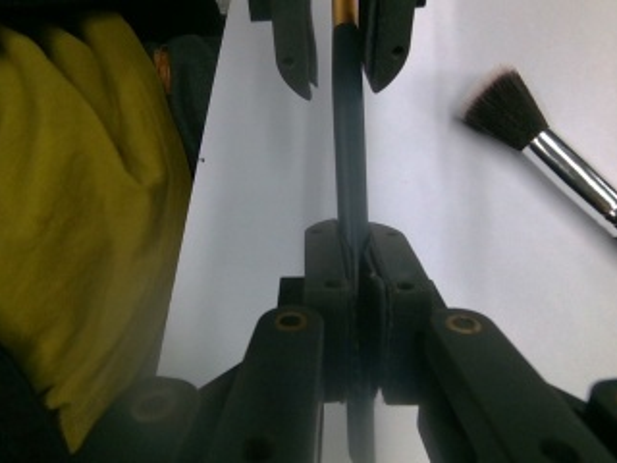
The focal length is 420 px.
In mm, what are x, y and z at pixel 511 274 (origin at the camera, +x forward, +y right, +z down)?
(158, 78, 17)

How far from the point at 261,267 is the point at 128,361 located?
0.144 meters

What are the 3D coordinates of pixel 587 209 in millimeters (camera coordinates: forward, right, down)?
(152, 103, -8)

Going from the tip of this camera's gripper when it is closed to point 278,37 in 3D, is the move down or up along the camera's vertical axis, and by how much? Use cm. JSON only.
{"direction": "up", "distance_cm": 5.5}

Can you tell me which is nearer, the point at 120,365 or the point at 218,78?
the point at 218,78

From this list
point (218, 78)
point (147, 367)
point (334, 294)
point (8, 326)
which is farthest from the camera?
point (147, 367)

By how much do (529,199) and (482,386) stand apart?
0.129 m

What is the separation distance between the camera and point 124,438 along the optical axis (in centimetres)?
5.0

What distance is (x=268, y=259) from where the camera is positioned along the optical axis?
17.4 cm

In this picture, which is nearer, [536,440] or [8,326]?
[536,440]

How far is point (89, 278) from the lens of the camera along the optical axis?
258 millimetres

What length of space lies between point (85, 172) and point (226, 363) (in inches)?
6.27

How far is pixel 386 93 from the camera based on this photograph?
18.2cm

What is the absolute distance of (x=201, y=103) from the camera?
0.306 m

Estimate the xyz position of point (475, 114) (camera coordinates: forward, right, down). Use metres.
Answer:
(0.162, 0.065, -0.046)

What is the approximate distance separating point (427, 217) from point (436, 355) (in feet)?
0.351

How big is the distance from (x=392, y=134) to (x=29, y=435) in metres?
0.261

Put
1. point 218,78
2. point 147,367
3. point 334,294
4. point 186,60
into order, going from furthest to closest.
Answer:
point 186,60
point 147,367
point 218,78
point 334,294

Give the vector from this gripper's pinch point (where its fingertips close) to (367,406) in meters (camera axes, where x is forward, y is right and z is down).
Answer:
(-0.018, 0.003, 0.031)

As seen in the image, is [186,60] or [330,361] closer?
[330,361]

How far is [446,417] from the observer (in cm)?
6.6

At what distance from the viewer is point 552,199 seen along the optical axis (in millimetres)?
161

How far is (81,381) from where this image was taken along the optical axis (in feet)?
0.826

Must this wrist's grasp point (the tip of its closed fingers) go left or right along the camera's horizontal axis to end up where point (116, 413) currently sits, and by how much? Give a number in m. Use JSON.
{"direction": "left", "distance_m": 0.035}

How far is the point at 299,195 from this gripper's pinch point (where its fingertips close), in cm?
7.1

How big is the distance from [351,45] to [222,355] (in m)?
0.126

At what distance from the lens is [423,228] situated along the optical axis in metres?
0.167
